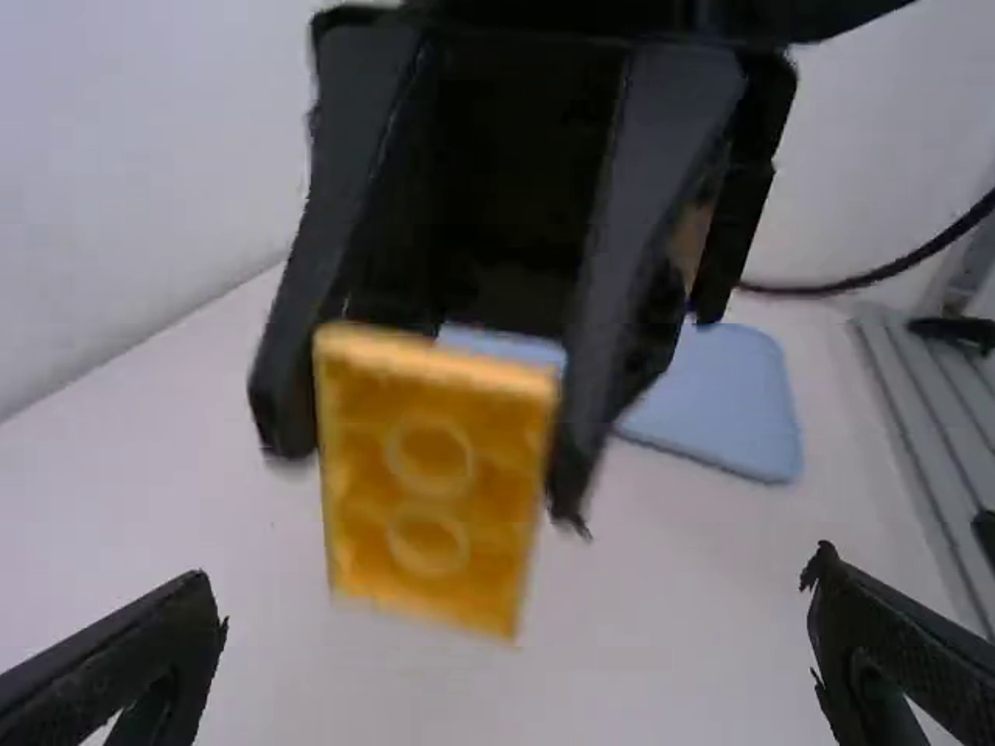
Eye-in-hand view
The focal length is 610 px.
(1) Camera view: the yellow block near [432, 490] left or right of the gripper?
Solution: left
